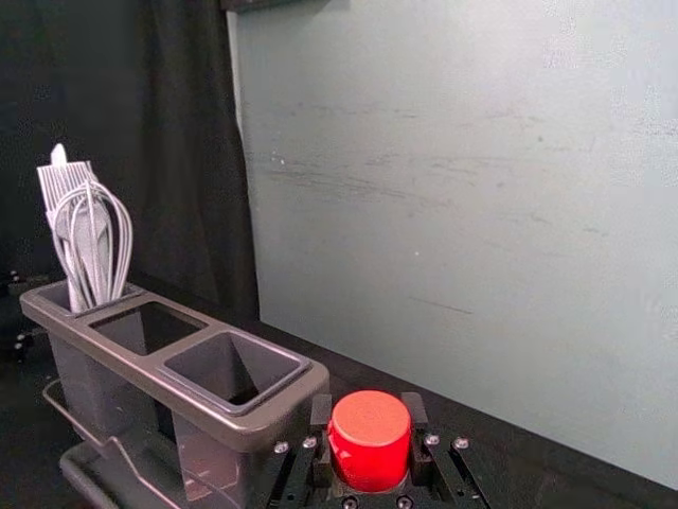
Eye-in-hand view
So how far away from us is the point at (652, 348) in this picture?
About 576 mm.
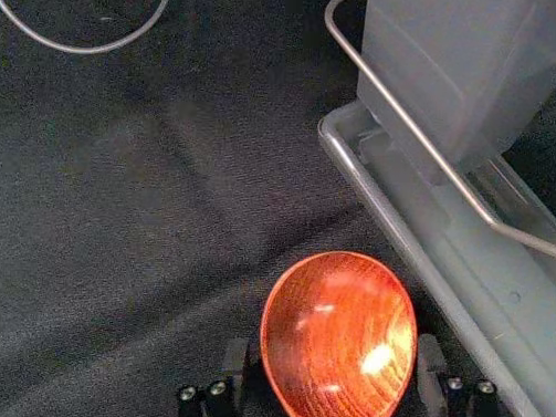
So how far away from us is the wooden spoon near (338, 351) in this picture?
About 168 mm.
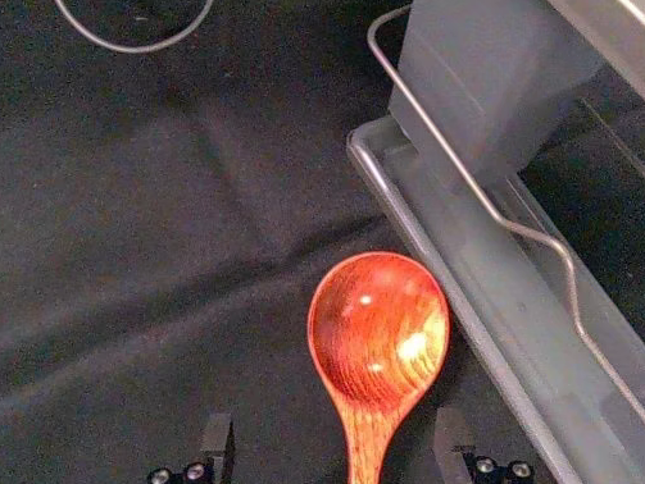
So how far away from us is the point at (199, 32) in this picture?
About 315 mm.
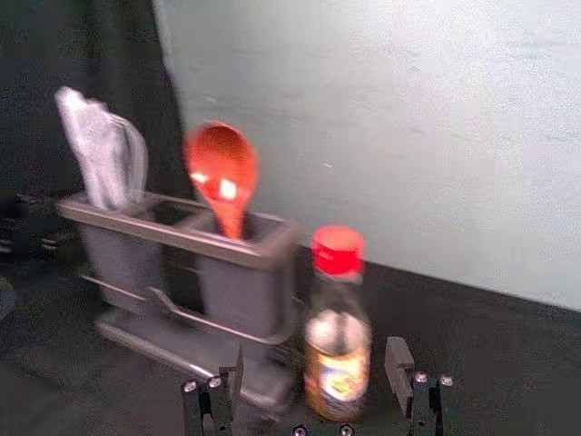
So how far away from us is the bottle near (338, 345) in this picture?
About 259 mm.
